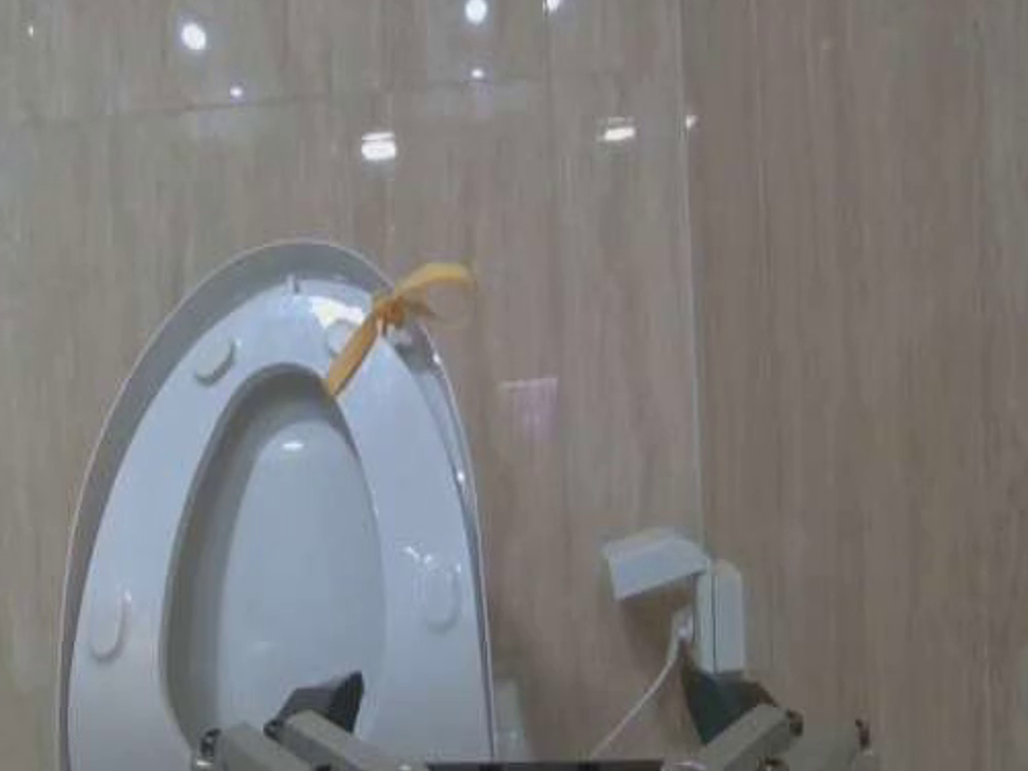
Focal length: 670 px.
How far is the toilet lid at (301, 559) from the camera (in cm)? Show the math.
Real span ≈ 37.9 cm
Edge pixels: (67, 578), (477, 545)
Span in pixels = sqrt((477 - 67)^2 + (578 - 545)^2) = 411 px
Depth = focal length * real span / span in pixels = 670 * 37.9 / 411 = 61.8 cm
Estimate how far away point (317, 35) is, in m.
0.934
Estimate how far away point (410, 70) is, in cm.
93.8
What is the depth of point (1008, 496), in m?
0.389
